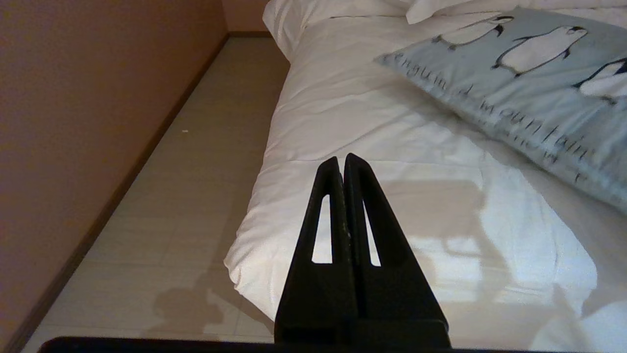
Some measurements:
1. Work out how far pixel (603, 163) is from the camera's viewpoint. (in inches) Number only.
14.7
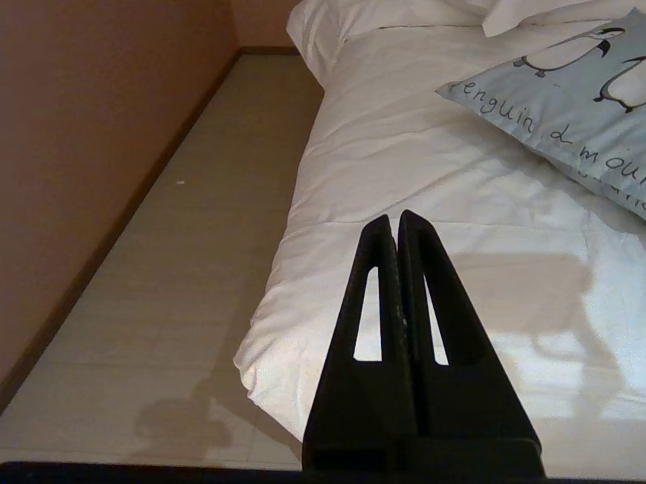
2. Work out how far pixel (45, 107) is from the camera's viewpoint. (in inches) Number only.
44.4
